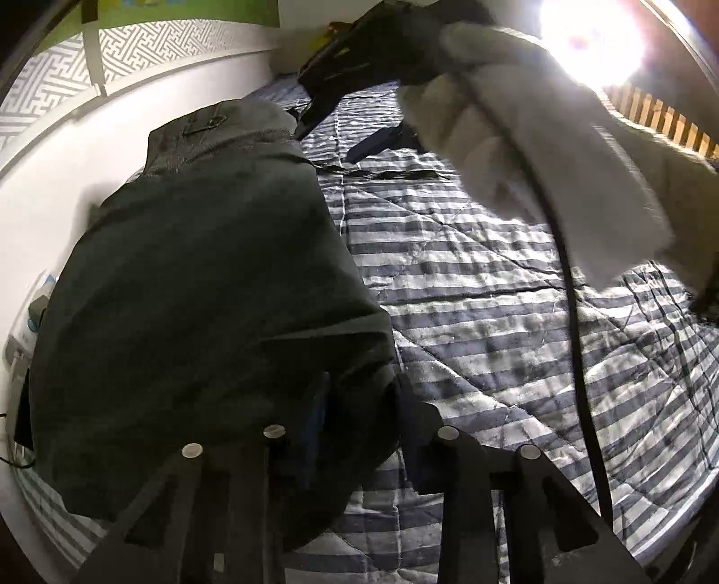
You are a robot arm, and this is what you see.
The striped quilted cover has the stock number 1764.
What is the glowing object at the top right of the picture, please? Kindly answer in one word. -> Lamp
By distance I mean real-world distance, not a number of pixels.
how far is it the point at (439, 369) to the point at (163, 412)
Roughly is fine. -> around 16 cm
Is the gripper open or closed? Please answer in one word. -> Open
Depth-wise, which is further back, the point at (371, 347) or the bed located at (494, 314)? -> the bed located at (494, 314)
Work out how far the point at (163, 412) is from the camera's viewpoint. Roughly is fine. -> around 12 cm
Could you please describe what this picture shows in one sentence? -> A dark garment lies on a striped quilted cover beside a white wall, with black gripper jaws at the bottom and a gloved hand holding a black device with a cable at the upper right.
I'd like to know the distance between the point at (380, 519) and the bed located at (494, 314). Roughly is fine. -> around 14 cm
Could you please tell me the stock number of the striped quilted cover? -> It is 1764.
